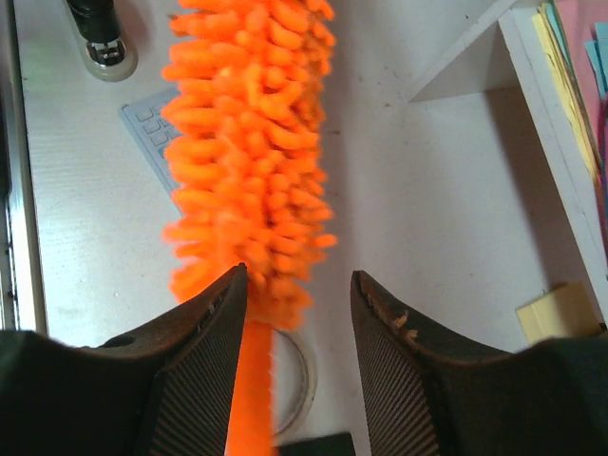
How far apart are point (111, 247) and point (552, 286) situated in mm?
396

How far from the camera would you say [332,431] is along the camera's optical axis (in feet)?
0.94

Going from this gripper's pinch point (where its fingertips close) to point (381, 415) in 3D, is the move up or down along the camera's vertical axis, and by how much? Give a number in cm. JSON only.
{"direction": "down", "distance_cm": 2.8}

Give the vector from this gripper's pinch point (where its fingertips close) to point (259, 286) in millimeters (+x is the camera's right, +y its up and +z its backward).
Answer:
(-16, -5, -7)

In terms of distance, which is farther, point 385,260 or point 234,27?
point 385,260

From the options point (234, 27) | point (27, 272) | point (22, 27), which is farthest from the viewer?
point (22, 27)

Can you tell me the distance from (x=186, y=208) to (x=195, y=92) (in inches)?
1.97

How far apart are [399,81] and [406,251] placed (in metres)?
0.17

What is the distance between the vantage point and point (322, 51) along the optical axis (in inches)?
7.57

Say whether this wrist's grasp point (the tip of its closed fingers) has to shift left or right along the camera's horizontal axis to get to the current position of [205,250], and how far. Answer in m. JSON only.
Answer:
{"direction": "left", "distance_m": 0.040}

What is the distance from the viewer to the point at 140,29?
30.3 centimetres

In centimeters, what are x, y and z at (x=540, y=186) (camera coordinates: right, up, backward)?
(24.4, 4.7, -38.4)

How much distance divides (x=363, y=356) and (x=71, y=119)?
27.7 centimetres

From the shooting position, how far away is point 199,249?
0.535 ft

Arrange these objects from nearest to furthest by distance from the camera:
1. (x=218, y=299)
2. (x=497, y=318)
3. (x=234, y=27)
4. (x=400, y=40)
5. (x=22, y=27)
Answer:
(x=218, y=299) < (x=234, y=27) < (x=22, y=27) < (x=497, y=318) < (x=400, y=40)

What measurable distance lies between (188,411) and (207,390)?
0.55 inches

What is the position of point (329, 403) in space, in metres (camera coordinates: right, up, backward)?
(0.020, -0.132, -0.289)

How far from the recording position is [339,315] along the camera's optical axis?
30.3cm

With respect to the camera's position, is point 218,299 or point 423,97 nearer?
point 218,299

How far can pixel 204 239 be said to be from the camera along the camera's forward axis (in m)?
0.16

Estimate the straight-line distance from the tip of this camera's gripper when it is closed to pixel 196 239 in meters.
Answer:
0.05

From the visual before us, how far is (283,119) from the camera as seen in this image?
0.17 meters

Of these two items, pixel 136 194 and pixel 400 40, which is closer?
pixel 136 194

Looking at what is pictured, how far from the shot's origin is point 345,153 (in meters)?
0.33

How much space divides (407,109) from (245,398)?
0.30 meters

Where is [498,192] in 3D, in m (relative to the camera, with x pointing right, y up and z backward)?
(0.192, 0.039, -0.368)

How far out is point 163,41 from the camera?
307 millimetres
